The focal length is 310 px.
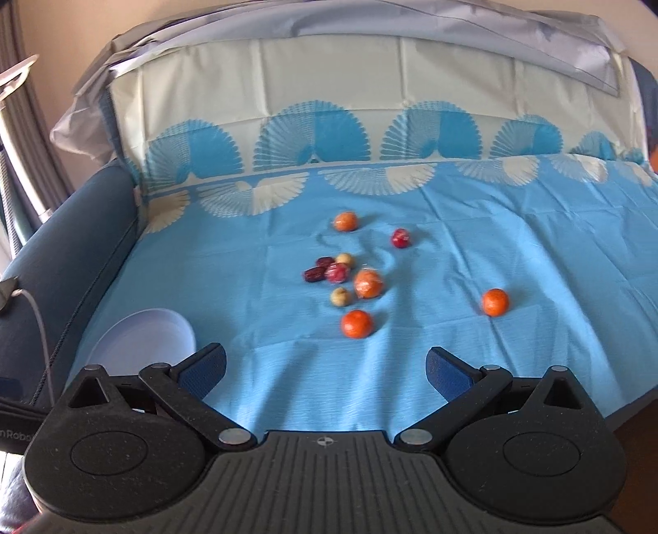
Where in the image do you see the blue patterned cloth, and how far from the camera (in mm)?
(514, 255), 441 mm

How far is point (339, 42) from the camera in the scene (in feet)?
1.796

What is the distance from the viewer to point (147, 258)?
22.10 inches

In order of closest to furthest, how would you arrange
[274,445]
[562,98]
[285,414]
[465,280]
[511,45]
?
[274,445]
[285,414]
[465,280]
[511,45]
[562,98]

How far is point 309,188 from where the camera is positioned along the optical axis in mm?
665

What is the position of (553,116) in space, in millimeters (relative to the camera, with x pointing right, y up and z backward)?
(640, 450, -607)

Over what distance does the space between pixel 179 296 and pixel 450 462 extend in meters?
0.507

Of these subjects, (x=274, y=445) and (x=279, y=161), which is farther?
(x=279, y=161)

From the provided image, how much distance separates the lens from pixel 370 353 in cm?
35.6

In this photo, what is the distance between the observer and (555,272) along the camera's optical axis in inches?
15.03

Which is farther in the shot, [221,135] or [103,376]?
[221,135]

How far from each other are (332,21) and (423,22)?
20.9 cm

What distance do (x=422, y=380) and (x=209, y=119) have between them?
687mm

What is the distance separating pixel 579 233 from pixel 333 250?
49.8 cm

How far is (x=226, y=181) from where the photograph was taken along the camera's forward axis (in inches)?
27.85

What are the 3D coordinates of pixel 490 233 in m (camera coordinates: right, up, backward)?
(0.289, 0.073, -0.486)

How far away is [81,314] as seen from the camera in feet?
1.415

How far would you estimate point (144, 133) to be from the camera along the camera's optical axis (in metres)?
0.610
